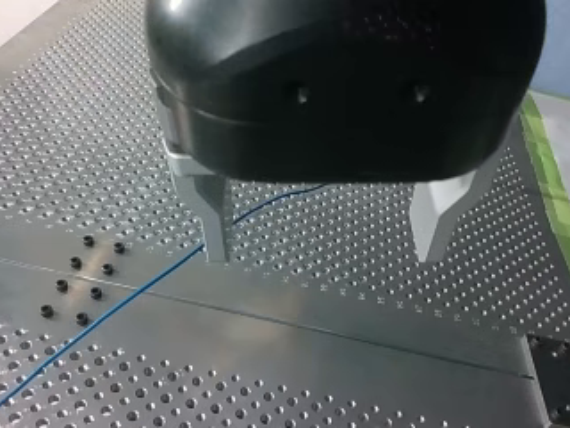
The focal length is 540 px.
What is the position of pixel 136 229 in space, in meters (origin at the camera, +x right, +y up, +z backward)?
(-0.153, -0.016, -0.556)

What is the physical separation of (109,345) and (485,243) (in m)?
0.445

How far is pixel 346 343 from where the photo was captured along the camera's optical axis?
49.8 cm

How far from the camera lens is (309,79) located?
0.092m

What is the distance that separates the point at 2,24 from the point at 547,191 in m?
1.517

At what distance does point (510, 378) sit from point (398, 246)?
0.181 m

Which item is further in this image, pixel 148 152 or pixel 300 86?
pixel 148 152

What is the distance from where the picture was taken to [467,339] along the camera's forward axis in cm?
53.1

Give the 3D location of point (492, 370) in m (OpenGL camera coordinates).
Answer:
(0.196, -0.147, -0.509)

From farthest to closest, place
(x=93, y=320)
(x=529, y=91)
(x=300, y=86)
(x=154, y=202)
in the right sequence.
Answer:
(x=529, y=91) > (x=154, y=202) > (x=93, y=320) > (x=300, y=86)

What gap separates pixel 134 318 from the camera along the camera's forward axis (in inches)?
18.59

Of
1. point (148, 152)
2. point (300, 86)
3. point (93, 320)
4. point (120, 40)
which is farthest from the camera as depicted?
point (120, 40)

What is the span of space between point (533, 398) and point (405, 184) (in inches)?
12.24

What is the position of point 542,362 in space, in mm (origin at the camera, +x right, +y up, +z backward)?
(248, -144, -522)

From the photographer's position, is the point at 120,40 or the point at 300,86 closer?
the point at 300,86

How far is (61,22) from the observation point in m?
0.866

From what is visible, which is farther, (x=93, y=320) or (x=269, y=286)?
(x=269, y=286)

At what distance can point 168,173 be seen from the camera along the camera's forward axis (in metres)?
0.635

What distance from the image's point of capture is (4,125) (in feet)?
2.100

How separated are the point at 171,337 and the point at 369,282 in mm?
215

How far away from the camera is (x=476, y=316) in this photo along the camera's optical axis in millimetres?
558

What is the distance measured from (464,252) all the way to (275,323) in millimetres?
263

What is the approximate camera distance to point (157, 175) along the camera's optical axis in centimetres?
62.8
